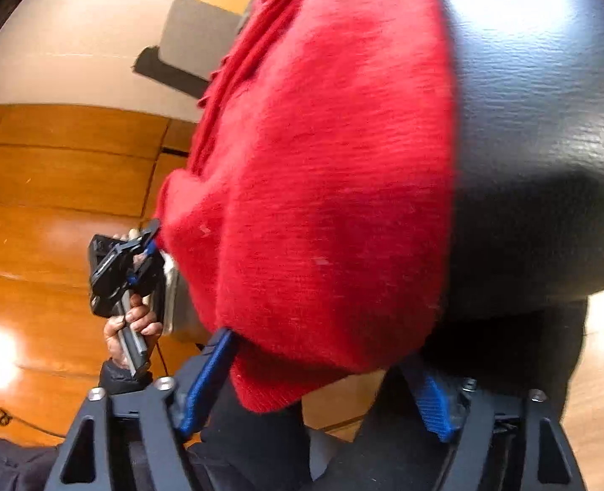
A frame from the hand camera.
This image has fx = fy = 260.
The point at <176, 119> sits 1433 mm from the camera.
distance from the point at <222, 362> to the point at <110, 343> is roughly 331 mm
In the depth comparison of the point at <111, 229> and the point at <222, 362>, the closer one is the point at <222, 362>.
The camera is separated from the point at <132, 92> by 1149 mm.
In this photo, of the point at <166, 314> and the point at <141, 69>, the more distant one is the point at <141, 69>.
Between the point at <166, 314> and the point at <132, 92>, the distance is 1472 mm.
